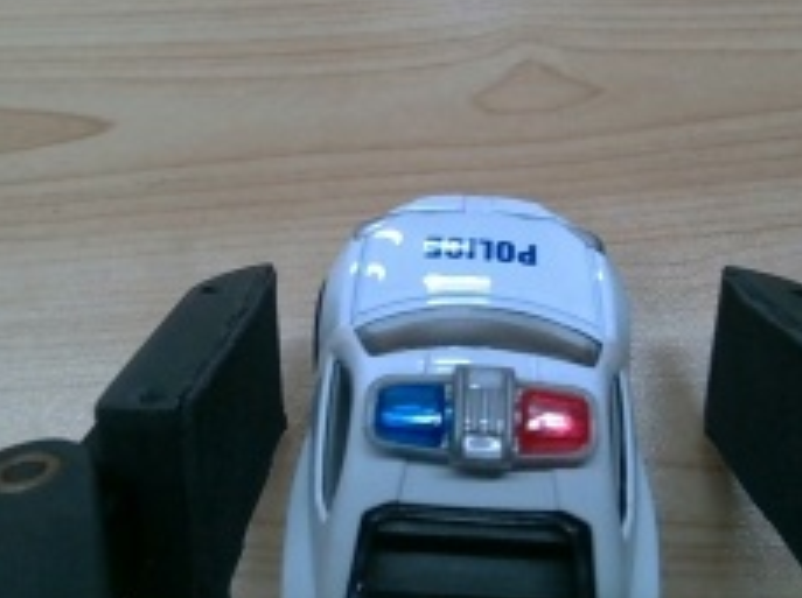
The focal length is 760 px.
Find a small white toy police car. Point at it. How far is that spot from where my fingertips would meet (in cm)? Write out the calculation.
Where the fingertips would meet: at (489, 323), depth ≈ 11.2 cm
Small white toy police car: at (471, 568), depth ≈ 7.4 cm
Ahead = object depth - fingertip depth = 7.4 - 11.2 = -3.8 cm
Right of the fingertips ≈ -0.5 cm
Down from the fingertips ≈ 2.2 cm
Distance = sqrt(ahead^2 + right^2 + down^2) = sqrt((-3.8)^2 + (-0.5)^2 + 2.2^2) = 4.4 cm
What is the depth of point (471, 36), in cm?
13.7
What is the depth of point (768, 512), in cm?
8.1
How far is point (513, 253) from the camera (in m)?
0.098
